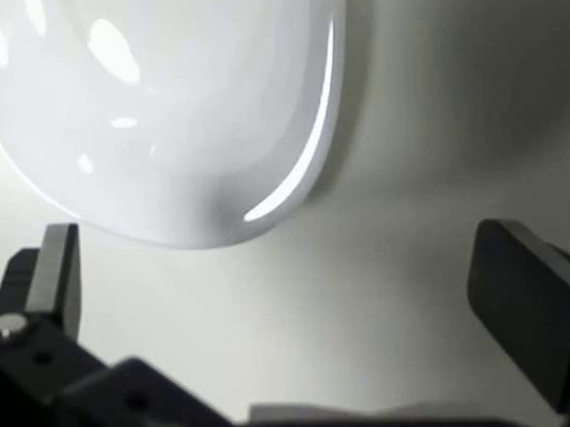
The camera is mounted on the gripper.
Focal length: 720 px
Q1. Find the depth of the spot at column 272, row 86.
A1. 23.7 centimeters

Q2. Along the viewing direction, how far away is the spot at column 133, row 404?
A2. 9.2 centimeters

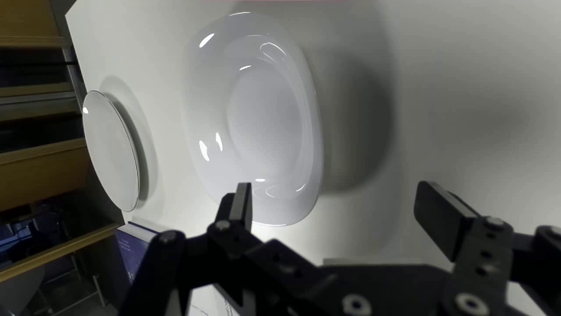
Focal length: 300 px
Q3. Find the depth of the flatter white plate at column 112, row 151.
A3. 64.9 centimeters

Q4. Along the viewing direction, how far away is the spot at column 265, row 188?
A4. 36.0 centimeters

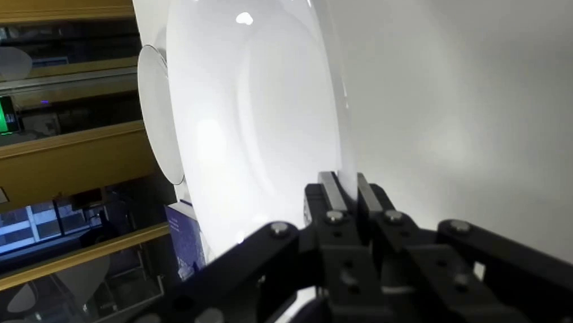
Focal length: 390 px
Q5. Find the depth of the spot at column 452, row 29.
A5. 23.3 centimeters

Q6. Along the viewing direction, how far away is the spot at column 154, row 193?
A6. 427.9 centimeters

